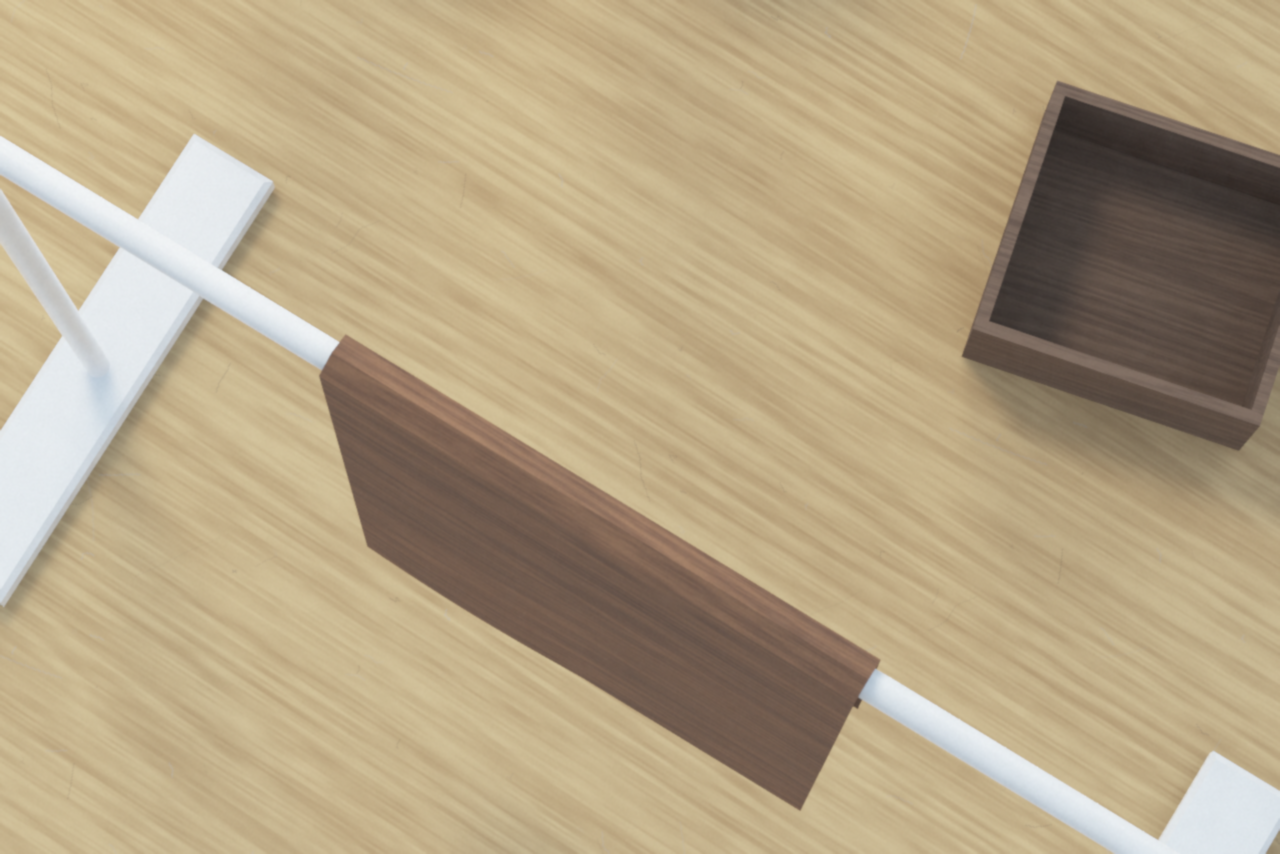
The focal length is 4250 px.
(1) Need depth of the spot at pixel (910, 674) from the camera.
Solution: 135 cm
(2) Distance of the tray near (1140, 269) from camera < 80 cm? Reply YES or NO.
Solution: NO
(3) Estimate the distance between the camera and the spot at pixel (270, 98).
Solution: 138 cm
